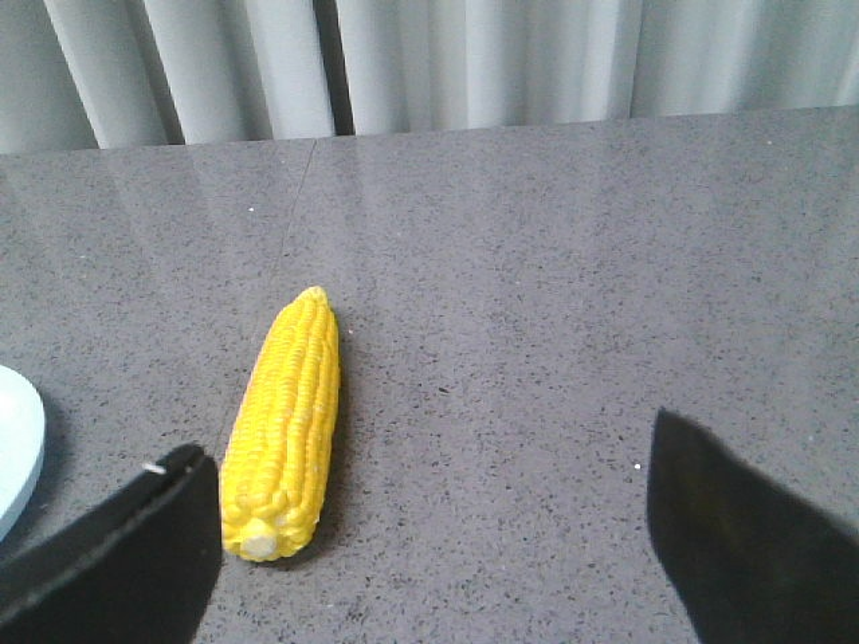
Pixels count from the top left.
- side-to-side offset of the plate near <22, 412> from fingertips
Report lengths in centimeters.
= 22.6 to the left
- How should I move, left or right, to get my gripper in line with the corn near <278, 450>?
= left
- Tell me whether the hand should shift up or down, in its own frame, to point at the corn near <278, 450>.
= down
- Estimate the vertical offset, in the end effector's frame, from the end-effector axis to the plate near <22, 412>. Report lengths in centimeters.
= 11.2 down
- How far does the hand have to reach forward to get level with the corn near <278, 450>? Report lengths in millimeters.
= 151
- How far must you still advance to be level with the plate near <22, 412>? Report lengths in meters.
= 0.223
